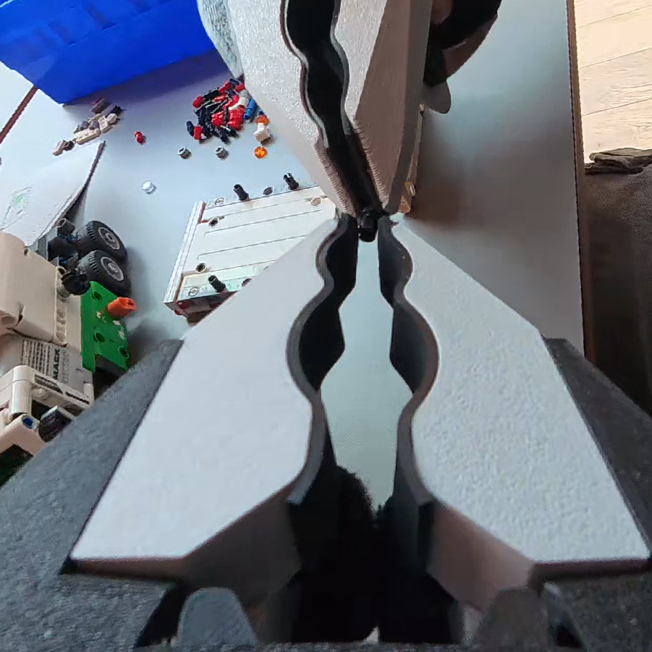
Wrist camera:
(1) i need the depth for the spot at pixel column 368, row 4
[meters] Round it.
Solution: about 0.15 m
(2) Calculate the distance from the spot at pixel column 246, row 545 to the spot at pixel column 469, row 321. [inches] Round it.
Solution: about 2 in
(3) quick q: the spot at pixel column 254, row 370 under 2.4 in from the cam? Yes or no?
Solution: no
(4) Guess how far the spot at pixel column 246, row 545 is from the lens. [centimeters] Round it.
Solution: about 7 cm
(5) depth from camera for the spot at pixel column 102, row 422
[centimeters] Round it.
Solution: about 8 cm
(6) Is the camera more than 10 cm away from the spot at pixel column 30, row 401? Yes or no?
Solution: yes
